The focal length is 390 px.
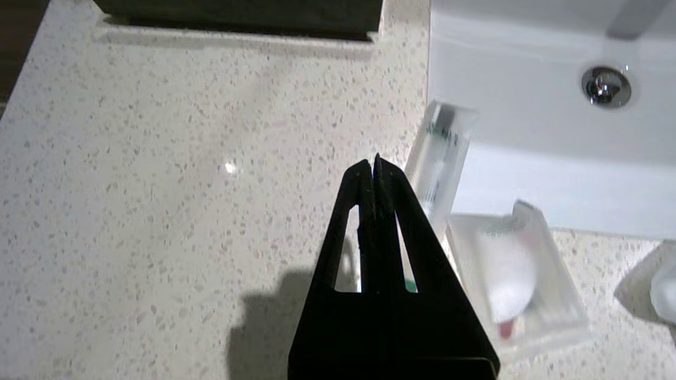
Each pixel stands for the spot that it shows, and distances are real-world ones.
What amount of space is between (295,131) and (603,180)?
35.3 centimetres

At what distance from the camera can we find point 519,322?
235mm

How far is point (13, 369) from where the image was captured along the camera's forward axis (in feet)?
0.77

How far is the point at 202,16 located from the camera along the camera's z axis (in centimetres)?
29.1

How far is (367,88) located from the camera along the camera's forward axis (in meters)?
0.29

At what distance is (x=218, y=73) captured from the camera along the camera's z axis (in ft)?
0.98

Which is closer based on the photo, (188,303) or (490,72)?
(188,303)

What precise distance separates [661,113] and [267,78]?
464 mm

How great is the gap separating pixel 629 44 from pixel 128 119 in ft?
1.85

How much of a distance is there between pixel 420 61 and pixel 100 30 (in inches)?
10.08

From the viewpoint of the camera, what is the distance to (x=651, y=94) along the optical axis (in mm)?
460

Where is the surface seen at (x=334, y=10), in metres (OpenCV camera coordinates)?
(-0.002, -0.125, 0.271)

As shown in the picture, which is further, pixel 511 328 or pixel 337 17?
pixel 337 17

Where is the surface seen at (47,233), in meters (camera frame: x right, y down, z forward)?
(-0.197, 0.030, 0.261)

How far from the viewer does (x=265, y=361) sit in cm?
23.4

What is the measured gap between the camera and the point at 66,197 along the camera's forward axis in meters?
0.27

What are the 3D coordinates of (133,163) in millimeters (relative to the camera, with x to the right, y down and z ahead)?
(-146, -19, 276)

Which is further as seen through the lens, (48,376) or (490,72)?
(490,72)

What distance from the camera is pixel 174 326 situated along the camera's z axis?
24.1 centimetres

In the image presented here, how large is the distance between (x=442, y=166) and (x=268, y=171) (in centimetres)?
12.3

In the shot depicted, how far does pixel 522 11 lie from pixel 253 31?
13.33 inches
